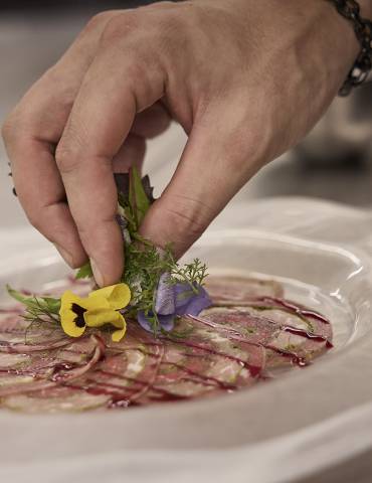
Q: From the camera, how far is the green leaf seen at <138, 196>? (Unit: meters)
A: Around 0.476 m.
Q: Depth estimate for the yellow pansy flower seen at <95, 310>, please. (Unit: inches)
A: About 18.1 in from the camera.
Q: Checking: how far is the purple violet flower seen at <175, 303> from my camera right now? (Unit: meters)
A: That's 0.461 m.
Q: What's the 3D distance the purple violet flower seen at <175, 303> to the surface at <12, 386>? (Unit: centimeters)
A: Close to 7.1 cm.
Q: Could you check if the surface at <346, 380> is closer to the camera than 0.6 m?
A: yes
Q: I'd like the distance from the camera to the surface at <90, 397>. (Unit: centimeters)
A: About 41.8 cm.
